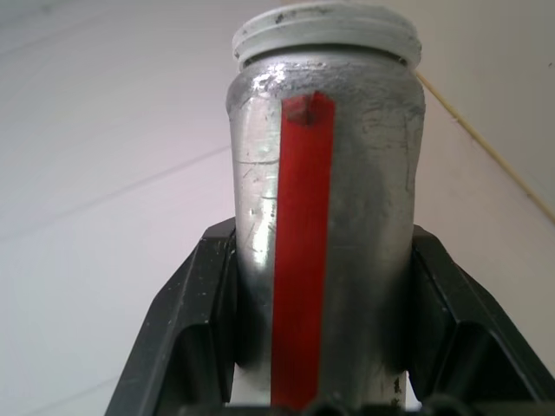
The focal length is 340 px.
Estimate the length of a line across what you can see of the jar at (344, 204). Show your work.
True size ≈ 3.6 cm
Edge pixels: (235, 206), (413, 203)
Apparent size = √((413 - 235)² + (206 - 203)²) = 178 px
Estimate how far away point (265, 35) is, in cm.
6.4
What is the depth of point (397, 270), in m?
0.068
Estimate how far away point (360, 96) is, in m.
0.060
